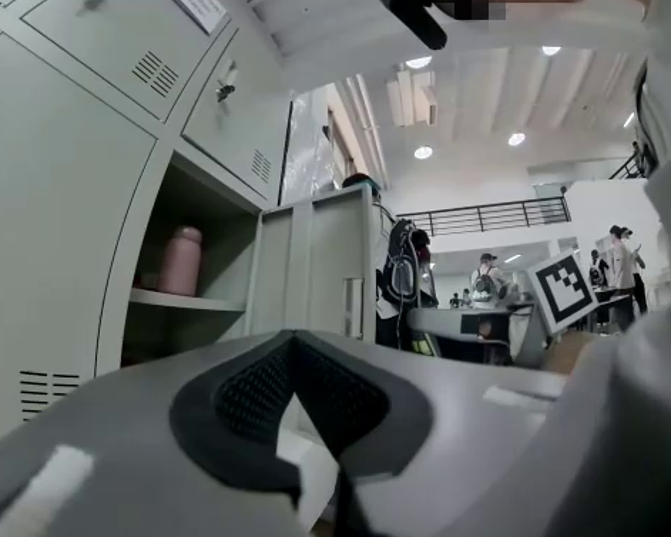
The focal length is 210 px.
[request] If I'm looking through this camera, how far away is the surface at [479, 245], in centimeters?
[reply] 584.1 centimeters
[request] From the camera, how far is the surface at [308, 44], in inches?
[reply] 41.9 inches
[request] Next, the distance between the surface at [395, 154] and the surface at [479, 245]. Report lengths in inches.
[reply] 140.7 inches
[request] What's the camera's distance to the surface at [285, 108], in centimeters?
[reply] 54.2 centimeters
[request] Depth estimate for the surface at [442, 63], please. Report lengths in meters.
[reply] 3.025 meters
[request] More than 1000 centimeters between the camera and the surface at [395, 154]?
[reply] no
